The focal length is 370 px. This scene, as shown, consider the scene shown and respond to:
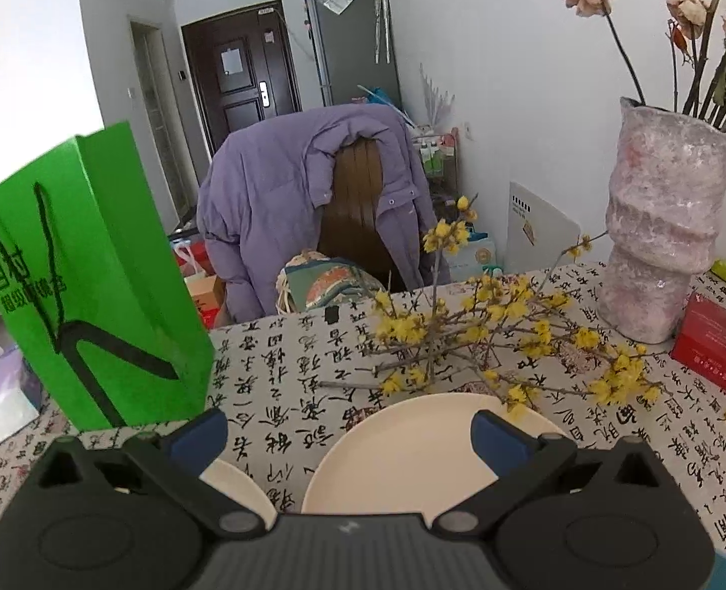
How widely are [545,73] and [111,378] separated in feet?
4.140

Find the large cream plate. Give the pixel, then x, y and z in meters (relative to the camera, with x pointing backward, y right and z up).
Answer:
[399, 449], at (-0.270, 0.029, -0.119)

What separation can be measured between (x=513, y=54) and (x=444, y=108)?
30.46 inches

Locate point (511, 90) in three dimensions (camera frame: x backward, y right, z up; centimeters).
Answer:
(-112.2, 53.4, 74.2)

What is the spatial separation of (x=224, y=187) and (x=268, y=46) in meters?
4.022

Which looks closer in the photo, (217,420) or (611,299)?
(217,420)

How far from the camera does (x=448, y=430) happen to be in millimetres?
276

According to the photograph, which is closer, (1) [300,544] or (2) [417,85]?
(1) [300,544]

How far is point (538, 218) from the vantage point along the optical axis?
1159mm

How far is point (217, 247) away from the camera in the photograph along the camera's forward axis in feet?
3.073

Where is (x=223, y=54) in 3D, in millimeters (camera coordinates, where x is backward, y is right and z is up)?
(-3643, -1645, 2981)

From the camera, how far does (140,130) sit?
245.9 cm

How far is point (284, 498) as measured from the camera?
0.252m

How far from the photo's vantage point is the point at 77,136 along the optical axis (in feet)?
0.620

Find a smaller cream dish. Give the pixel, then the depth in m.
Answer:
(241, 484), 0.242 m

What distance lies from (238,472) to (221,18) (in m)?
4.963

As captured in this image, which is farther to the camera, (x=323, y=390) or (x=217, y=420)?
(x=323, y=390)

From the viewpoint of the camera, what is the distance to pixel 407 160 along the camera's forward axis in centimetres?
91.3

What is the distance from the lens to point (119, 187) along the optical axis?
0.811 feet
